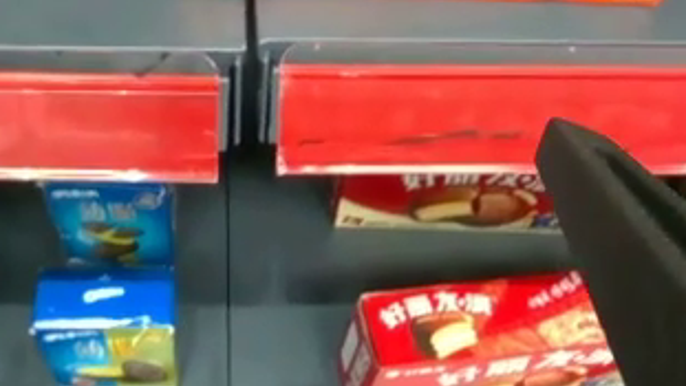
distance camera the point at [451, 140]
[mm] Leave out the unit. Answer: 281
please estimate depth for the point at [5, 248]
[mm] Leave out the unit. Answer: 624
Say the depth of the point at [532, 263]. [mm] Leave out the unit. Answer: 707
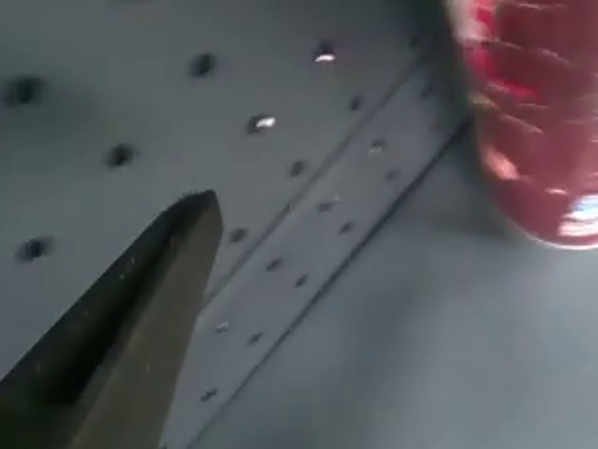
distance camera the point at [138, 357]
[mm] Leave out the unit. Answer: 94
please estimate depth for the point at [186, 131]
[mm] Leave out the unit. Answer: 131
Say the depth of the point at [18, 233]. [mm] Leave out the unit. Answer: 117
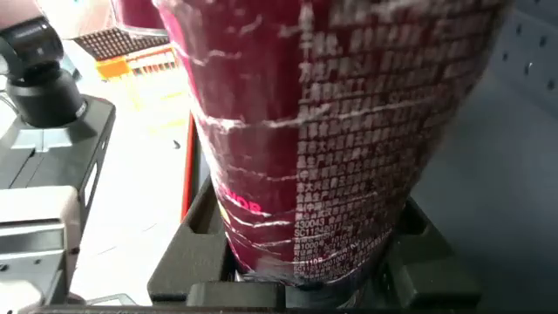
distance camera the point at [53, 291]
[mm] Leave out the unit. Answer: 298
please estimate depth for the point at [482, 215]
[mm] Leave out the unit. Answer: 195
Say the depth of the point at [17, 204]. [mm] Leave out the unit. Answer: 338
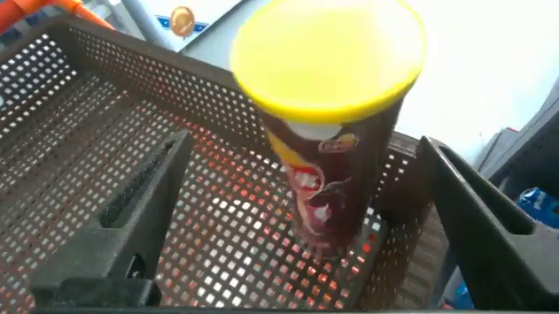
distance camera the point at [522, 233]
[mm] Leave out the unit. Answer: 79
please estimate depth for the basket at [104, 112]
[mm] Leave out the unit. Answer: 433
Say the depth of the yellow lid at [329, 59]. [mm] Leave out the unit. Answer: 112
